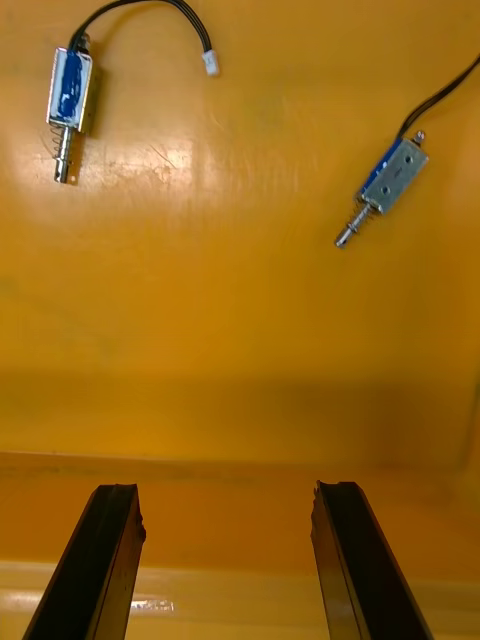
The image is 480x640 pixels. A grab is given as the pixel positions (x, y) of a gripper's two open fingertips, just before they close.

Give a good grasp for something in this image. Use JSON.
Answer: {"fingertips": [[338, 168], [401, 219]]}

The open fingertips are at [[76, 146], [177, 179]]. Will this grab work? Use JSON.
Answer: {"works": false, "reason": "finger_hits_object"}

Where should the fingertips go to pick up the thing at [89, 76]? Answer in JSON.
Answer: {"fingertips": [[34, 93], [118, 116]]}

